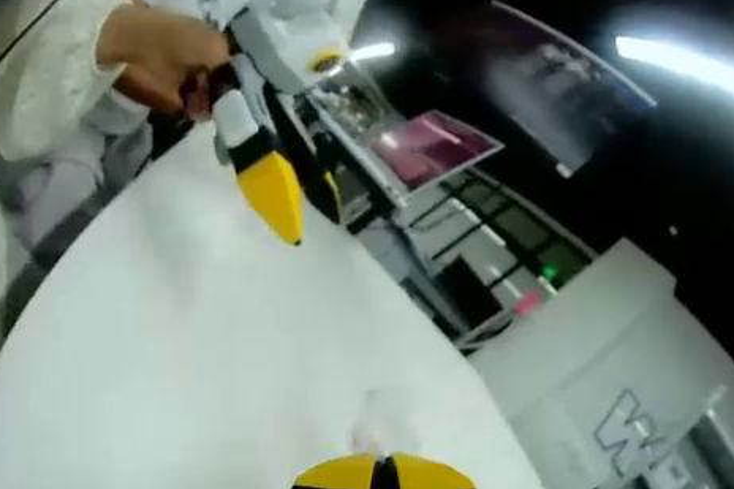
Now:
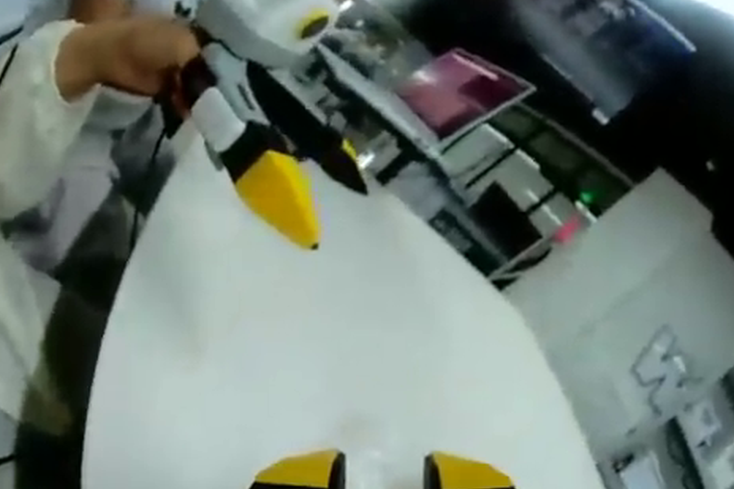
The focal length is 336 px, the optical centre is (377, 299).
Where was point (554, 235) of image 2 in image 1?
[515, 307]
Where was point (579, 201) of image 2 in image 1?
[541, 276]
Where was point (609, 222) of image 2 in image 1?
[571, 291]
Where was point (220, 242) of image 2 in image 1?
[198, 224]
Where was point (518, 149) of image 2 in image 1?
[483, 224]
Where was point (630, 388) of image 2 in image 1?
[592, 452]
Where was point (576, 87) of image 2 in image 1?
[541, 145]
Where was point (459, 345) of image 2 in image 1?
[419, 383]
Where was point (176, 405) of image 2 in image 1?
[127, 333]
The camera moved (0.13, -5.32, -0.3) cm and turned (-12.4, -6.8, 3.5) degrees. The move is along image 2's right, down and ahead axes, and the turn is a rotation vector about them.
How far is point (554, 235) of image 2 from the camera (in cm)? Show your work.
Same point in image 1: (515, 307)
Lens distortion: too large to triangulate
Depth ≈ 258.0 cm
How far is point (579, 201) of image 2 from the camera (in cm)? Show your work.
Same point in image 1: (541, 276)
Lens distortion: too large to triangulate
Depth ≈ 334.7 cm
